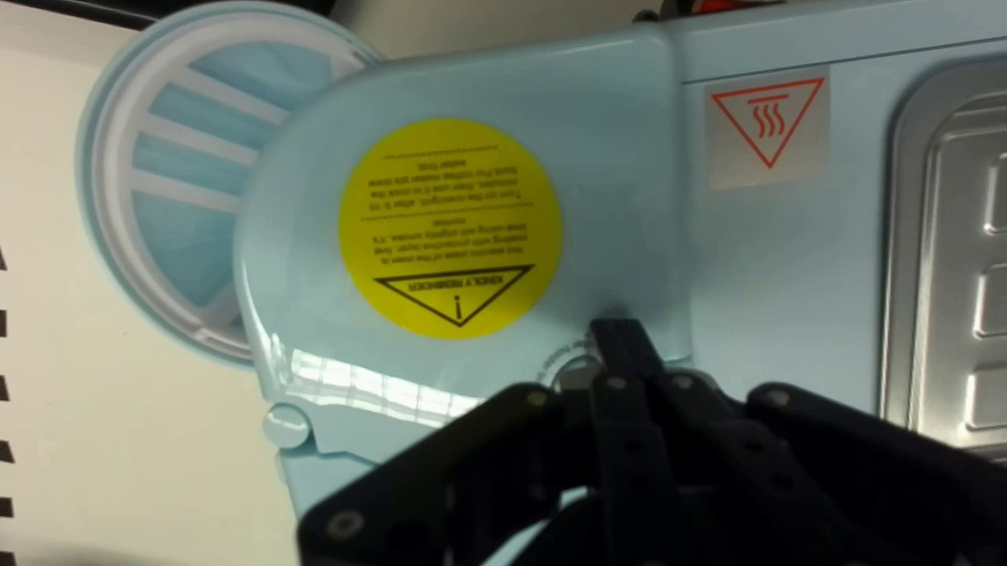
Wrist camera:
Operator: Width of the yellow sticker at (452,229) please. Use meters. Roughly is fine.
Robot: 0.06 m
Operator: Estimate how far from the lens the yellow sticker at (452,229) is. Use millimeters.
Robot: 164 mm
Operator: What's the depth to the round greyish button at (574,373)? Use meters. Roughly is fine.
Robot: 0.17 m
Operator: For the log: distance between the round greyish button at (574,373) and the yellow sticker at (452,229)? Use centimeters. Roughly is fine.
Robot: 6 cm
